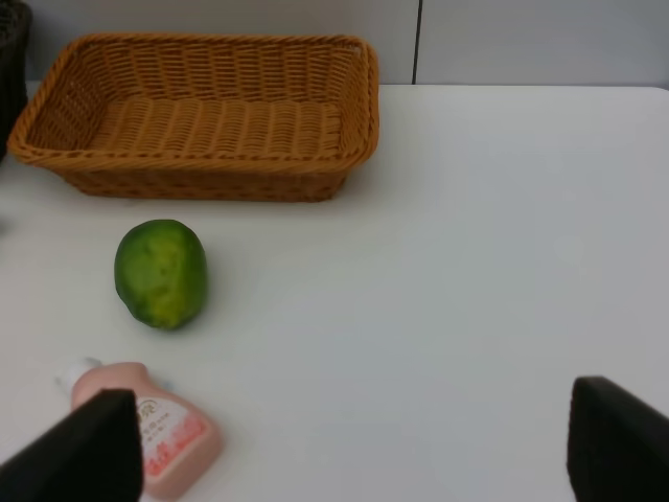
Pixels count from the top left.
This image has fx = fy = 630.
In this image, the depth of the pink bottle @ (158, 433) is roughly 34.3 centimeters.
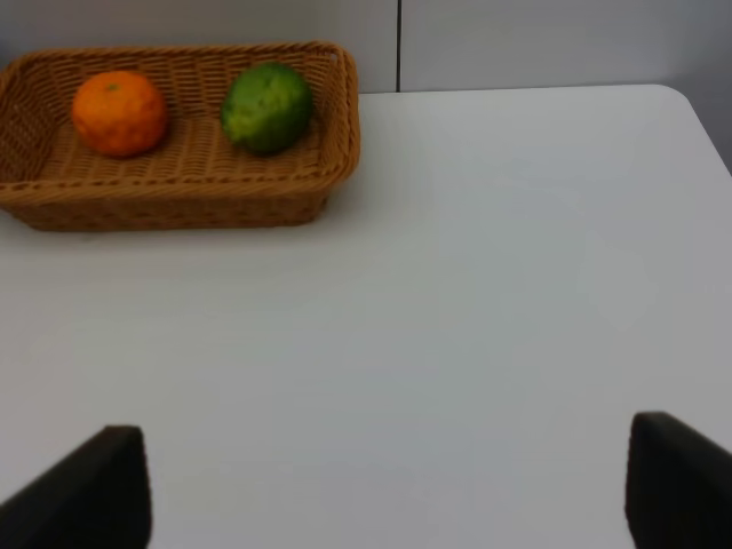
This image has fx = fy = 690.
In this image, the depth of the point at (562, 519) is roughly 38.2 centimeters.
